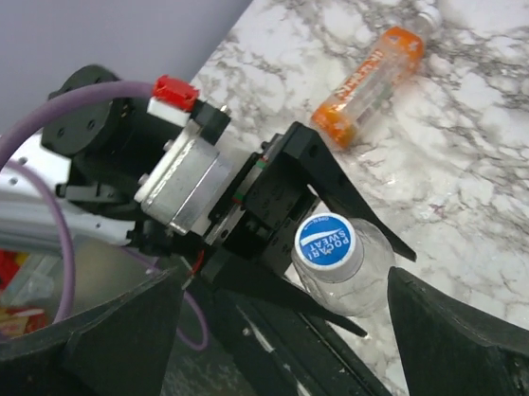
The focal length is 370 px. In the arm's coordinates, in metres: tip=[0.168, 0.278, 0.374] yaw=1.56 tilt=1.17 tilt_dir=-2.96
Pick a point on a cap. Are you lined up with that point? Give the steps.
Cap: pixel (329, 248)
Going straight down, the gripper lands at: (414, 310)
Gap right in the image ~ 0.011 m (measured in the arm's xy plane; from this camera angle, the point appears left of the landing spot)
Gap up in the image ~ 0.015 m
Image right, in the arm's axes = (cos(yaw), sin(yaw)) = (cos(1.56), sin(1.56)) = (0.011, 1.000)
Image up, in the arm's axes = (-sin(yaw), cos(yaw)) = (-1.000, 0.011)
Move = gap right * image right + gap up * image up = 0.011 * (0.011, 1.000) + 0.015 * (-1.000, 0.011) = (-0.015, 0.011) m
Target = tip + move = (0.168, 0.278) + (-0.015, 0.011) = (0.153, 0.289) m
Distance to move = sqrt((-0.015)**2 + 0.011**2) = 0.019 m
Lined up (within 0.02 m)? 0.019 < 0.02, so yes
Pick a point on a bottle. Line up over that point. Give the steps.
Bottle: pixel (339, 118)
Going straight down, the gripper lands at: (414, 310)
Gap right in the image ~ -0.067 m
Gap up in the image ~ 0.252 m
Image right, in the arm's axes = (cos(yaw), sin(yaw)) = (cos(1.56), sin(1.56)) = (0.011, 1.000)
Image up, in the arm's axes = (-sin(yaw), cos(yaw)) = (-1.000, 0.011)
Move = gap right * image right + gap up * image up = -0.067 * (0.011, 1.000) + 0.252 * (-1.000, 0.011) = (-0.253, -0.064) m
Target = tip + move = (0.168, 0.278) + (-0.253, -0.064) = (-0.085, 0.214) m
Distance to move = sqrt((-0.253)**2 + (-0.064)**2) = 0.261 m
Lined up before moving (within 0.02 m)? 0.261 >= 0.02, so no
